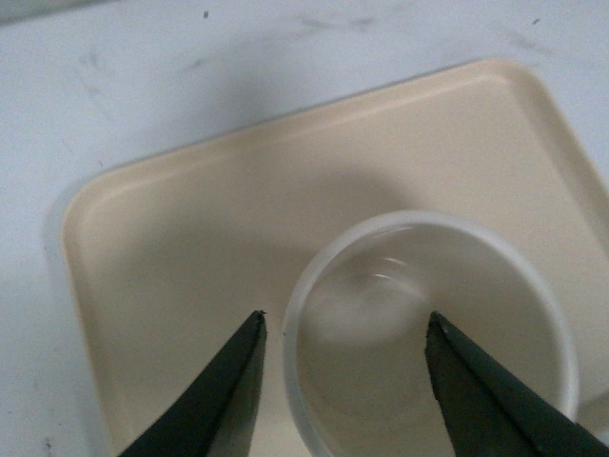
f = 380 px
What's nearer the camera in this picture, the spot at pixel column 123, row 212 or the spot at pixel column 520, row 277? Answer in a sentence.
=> Measured from the camera, the closer of the spot at pixel column 123, row 212 and the spot at pixel column 520, row 277 is the spot at pixel column 520, row 277.
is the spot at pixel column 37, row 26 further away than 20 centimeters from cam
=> yes
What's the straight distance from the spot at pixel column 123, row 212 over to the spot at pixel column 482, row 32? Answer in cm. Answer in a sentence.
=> From the spot at pixel column 123, row 212 to the spot at pixel column 482, row 32 it is 26.4 centimeters.
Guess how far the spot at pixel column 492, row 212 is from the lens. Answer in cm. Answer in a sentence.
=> The spot at pixel column 492, row 212 sits 22.1 centimeters from the camera.
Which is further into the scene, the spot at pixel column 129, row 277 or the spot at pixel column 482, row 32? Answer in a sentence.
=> From the camera's viewpoint, the farther of the spot at pixel column 129, row 277 and the spot at pixel column 482, row 32 is the spot at pixel column 482, row 32.
